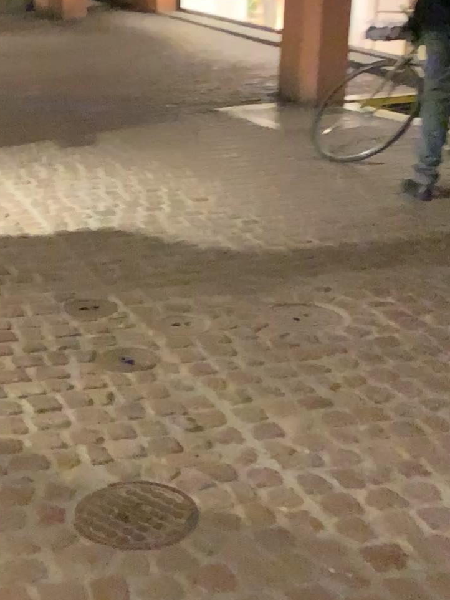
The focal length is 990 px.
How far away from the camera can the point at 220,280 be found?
3.85 meters

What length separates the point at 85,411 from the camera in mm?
2743

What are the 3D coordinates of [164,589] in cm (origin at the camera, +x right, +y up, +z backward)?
(-12, -60, -203)

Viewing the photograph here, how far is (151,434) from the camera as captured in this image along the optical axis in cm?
265

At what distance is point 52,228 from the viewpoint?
14.3ft

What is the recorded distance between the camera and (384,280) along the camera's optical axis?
3.92 meters

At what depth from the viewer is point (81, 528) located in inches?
87.2

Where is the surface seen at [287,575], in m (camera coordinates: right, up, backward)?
(0.13, -0.59, -2.11)

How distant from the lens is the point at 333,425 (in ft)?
9.04

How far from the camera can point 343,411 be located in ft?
9.30

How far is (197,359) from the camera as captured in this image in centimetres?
313
